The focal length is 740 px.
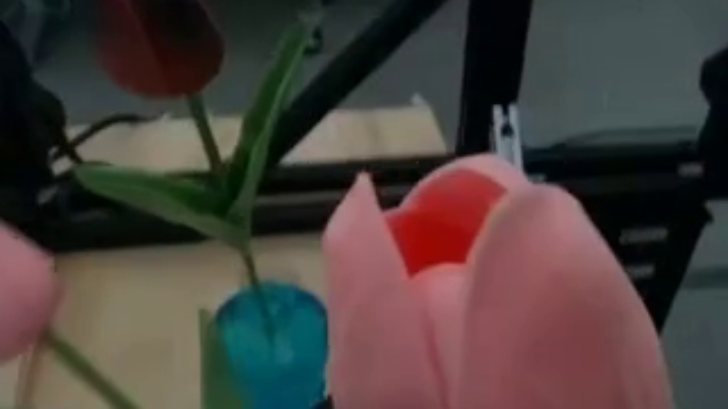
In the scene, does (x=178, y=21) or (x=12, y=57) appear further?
(x=12, y=57)

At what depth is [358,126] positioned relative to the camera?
2.325 feet

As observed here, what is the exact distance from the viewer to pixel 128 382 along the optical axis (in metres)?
0.48

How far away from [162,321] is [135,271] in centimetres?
6.0

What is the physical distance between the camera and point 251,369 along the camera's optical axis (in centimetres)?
39.4

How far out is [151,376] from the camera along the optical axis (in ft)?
1.60

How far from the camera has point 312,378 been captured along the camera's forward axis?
0.40 metres

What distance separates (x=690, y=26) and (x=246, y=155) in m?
2.93

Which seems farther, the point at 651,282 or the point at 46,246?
the point at 651,282

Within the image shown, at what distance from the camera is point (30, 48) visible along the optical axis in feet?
8.60

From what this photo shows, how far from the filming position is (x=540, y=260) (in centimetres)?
7.2

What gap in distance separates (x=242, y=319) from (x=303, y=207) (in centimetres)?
20.5

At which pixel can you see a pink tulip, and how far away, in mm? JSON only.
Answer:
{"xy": [499, 385], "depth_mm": 71}

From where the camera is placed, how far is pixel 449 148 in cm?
67.4

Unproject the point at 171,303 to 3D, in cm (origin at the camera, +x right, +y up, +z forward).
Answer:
(-13.8, -7.3, 54.1)

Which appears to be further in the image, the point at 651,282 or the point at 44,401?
the point at 651,282

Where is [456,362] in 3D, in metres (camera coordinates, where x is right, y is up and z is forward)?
(0.009, -0.016, 0.072)

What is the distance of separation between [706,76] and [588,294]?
61.7cm
